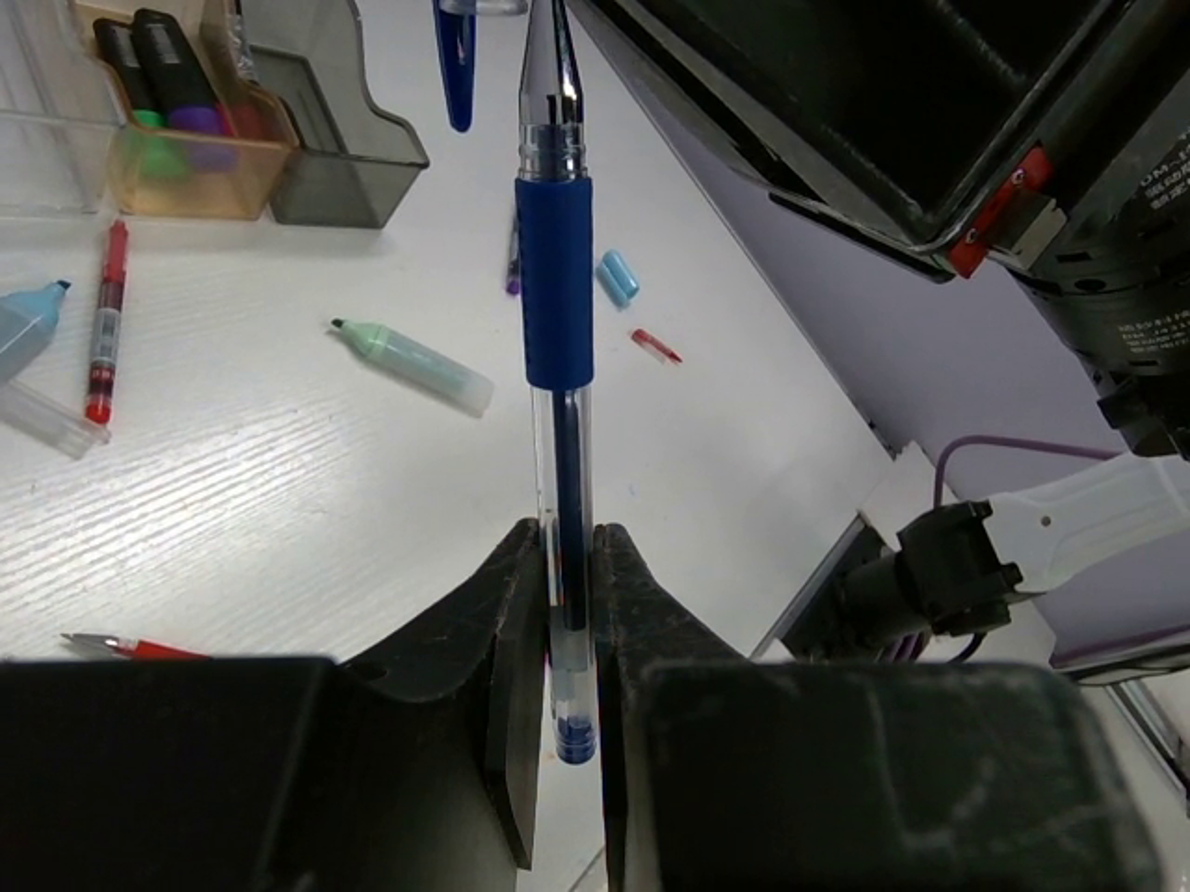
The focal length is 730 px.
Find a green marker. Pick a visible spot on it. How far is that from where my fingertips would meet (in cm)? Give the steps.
Where the fingertips would meet: pixel (571, 535), depth ≈ 14.9 cm
Green marker: pixel (391, 352), depth ≈ 42.4 cm
Ahead = object depth - fingertip depth = 42.4 - 14.9 = 27.5 cm
Right of the fingertips ≈ -11.6 cm
Down from the fingertips ≈ -7.7 cm
Distance = √(ahead² + right² + down²) = √(27.5² + (-11.6)² + (-7.7)²) = 30.8 cm
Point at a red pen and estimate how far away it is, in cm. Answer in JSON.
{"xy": [105, 335], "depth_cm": 33.2}
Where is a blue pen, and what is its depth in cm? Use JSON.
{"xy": [551, 184], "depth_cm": 9.2}
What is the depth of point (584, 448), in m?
0.115
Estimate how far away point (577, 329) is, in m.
0.103
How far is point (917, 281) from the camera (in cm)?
75.4
